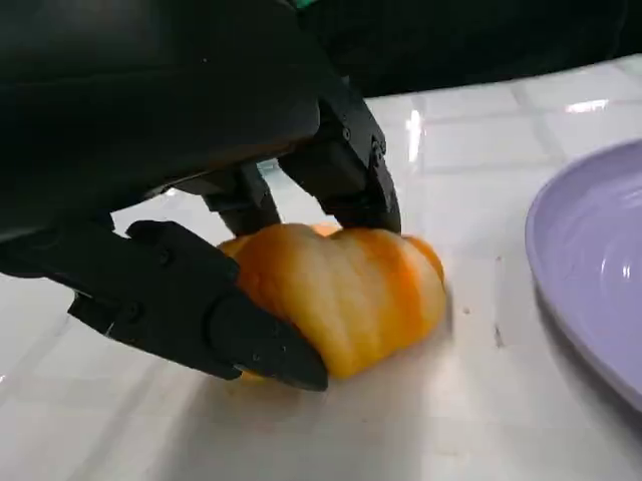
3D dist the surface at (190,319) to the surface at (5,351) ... 179 mm
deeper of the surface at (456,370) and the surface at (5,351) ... the surface at (5,351)
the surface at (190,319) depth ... 89 mm
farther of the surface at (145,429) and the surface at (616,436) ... the surface at (145,429)
